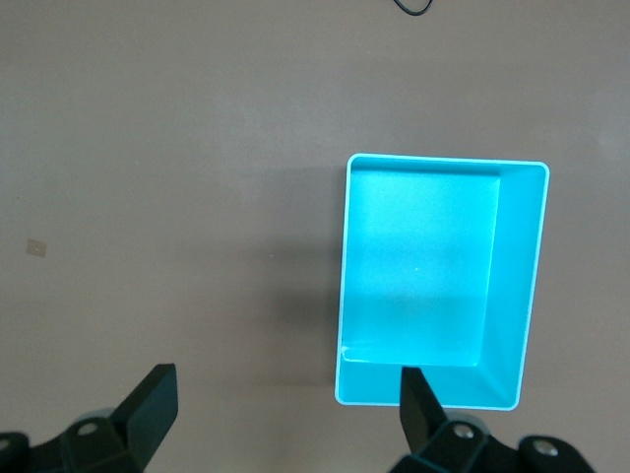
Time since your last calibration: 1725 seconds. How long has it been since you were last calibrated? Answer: It has been 1725 seconds since my last calibration.
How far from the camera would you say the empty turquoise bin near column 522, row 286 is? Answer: 48.9 centimeters
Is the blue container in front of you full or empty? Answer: Empty
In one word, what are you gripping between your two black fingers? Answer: Nothing
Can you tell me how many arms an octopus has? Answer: Eight arms
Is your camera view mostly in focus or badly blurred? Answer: Mostly in focus
